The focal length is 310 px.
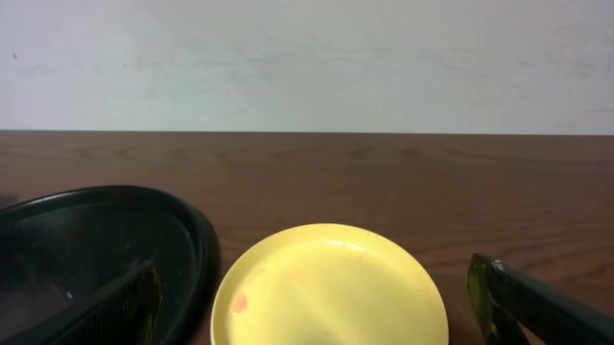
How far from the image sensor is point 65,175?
0.510 metres

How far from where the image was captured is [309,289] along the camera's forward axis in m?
0.293

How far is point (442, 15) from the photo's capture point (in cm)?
51.3

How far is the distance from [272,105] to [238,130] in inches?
3.71

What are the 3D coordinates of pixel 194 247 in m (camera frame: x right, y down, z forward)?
(-0.121, 0.084, 0.343)

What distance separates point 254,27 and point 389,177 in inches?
13.78

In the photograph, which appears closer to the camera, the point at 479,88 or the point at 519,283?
the point at 519,283

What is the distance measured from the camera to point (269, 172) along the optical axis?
0.504 m

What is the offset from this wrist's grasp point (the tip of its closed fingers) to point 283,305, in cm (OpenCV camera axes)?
(-1.8, 8.6, 18.5)

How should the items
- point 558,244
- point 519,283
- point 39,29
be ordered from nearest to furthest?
1. point 519,283
2. point 558,244
3. point 39,29

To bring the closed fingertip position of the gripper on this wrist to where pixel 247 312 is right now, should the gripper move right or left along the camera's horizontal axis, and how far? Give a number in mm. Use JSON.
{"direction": "left", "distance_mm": 49}

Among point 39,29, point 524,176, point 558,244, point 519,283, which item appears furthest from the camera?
point 39,29

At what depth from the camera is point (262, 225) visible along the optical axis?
0.390 m

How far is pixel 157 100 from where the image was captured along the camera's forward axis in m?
0.635

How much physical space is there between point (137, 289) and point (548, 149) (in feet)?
2.227

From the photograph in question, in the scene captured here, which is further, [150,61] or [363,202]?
[150,61]

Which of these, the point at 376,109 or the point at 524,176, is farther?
the point at 376,109

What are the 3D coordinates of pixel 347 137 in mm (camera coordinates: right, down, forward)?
(86, -67, 619)

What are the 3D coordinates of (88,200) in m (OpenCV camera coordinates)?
(-0.303, 0.041, 0.434)

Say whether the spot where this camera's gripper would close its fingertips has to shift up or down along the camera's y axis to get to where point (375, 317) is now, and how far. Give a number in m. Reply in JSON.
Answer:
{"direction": "down", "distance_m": 0.091}

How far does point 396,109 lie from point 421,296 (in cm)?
40.5

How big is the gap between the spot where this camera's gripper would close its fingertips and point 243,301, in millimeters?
209

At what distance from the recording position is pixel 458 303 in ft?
0.933

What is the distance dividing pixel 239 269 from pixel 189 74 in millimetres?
445

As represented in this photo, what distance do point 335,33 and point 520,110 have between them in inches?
14.73

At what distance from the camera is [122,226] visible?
0.387m

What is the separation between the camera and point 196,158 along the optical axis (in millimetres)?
555
